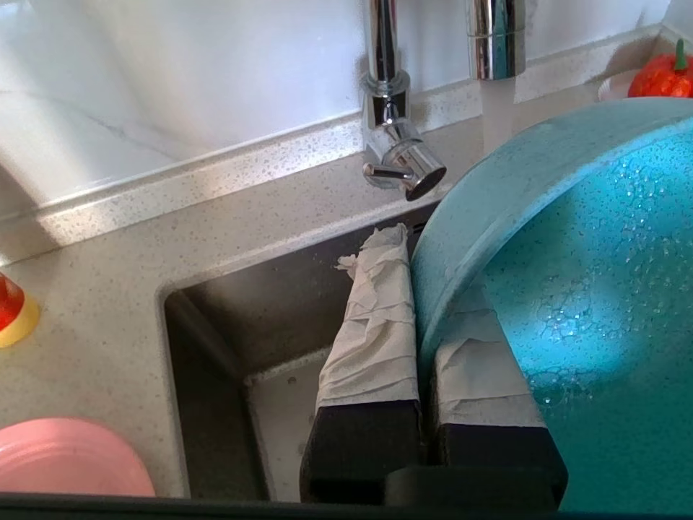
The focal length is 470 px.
farther target (the spot at (417,49), the spot at (158,448)) = the spot at (417,49)
depth to the tap @ (399,144) = 16.1 inches
the spot at (299,270) observed depth = 19.3 inches
the spot at (372,39) depth = 14.4 inches
sensor-to-pink plate @ (24,461) distance = 13.6 inches
the tap @ (399,144) / the spot at (158,448) distance = 12.2 inches
the spot at (639,489) range from camera = 5.1 inches
